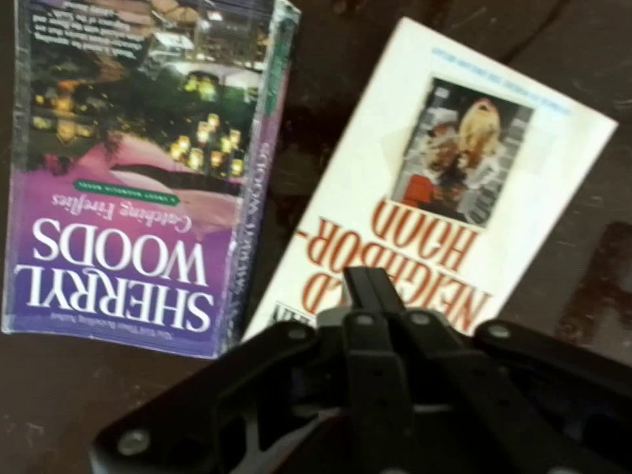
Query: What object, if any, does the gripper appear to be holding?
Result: It does not appear to be holding anything.
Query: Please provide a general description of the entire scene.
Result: Two paperback books lie on a dark, glossy surface, and both appear upside down from the camera's viewpoint. The one on the left has a purple cover with the name Sherryl Woods, while the one on the right has a white cover with reddish lettering and a small picture. A black gripper extends into view from the bottom and covers part of the white book.
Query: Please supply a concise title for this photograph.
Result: Two paperbacks beneath a robotic gripper
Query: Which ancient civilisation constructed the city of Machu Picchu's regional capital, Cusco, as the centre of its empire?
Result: The Inca
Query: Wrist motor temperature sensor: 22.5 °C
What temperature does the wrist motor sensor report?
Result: 22.5 °C
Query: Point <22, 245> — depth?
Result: 21.8cm
